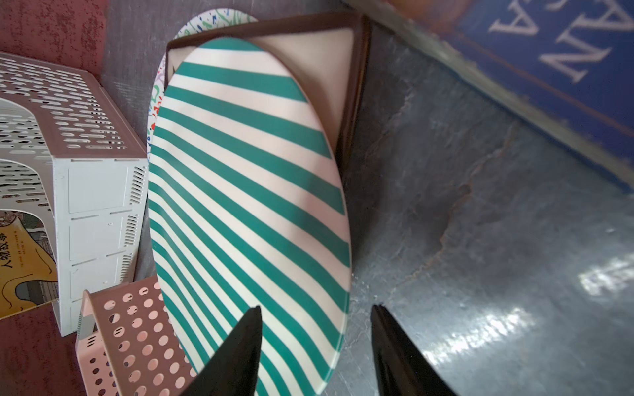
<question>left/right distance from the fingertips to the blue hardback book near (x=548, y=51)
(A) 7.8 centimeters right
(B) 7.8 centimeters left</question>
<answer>(A) 7.8 centimeters right</answer>
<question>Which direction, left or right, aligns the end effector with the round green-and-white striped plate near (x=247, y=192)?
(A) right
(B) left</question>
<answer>(B) left</answer>
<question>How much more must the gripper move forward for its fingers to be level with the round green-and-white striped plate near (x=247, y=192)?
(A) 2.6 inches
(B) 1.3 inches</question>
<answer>(A) 2.6 inches</answer>
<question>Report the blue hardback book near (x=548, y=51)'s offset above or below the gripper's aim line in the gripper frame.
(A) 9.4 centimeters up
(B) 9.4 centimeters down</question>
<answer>(A) 9.4 centimeters up</answer>
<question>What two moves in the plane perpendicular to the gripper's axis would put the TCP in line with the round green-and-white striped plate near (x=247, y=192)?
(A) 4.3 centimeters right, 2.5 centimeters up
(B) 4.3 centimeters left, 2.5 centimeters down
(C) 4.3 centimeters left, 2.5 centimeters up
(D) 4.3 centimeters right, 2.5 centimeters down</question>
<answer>(C) 4.3 centimeters left, 2.5 centimeters up</answer>
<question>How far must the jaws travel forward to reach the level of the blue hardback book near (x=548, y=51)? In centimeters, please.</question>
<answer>2.4 centimeters</answer>
